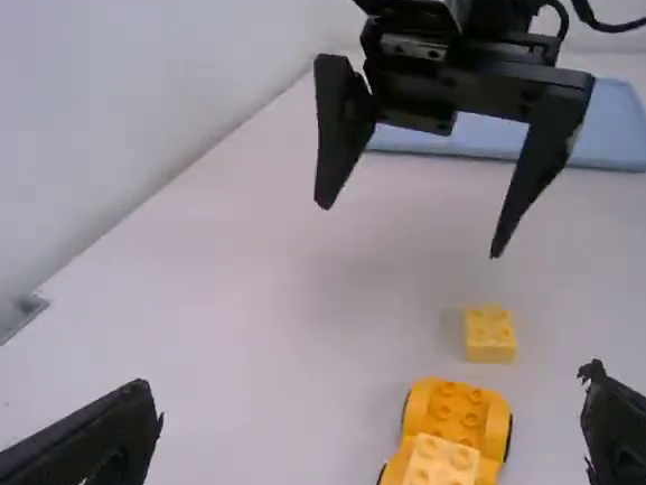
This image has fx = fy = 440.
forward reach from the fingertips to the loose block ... 17 cm
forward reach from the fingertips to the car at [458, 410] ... 11 cm
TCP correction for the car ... right by 5 cm, then down by 12 cm
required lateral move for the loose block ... right
